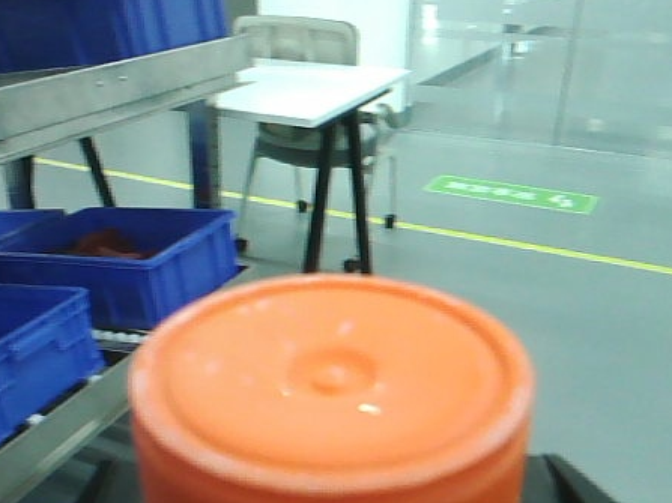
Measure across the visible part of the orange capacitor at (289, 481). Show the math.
True size ≈ 4.2 cm
Edge pixels: (142, 481), (522, 481)
Apparent size = 522 − 142 = 380 px
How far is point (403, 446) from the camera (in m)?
0.076
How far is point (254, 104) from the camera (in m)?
1.836
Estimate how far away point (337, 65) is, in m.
2.374
